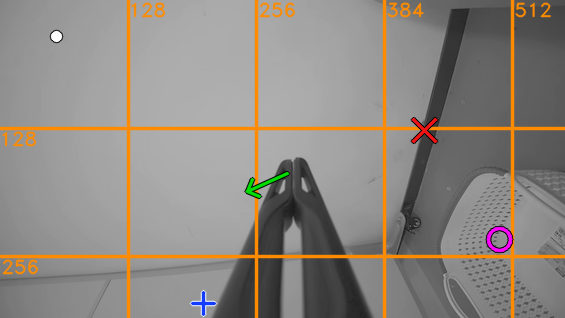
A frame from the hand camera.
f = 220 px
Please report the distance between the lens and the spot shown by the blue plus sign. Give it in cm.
72.9
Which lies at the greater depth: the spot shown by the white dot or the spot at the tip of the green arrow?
spot at the tip of the green arrow
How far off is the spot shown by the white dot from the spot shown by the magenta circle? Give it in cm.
101.1
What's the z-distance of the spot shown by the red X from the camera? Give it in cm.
60.7
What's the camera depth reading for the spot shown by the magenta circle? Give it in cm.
43.6
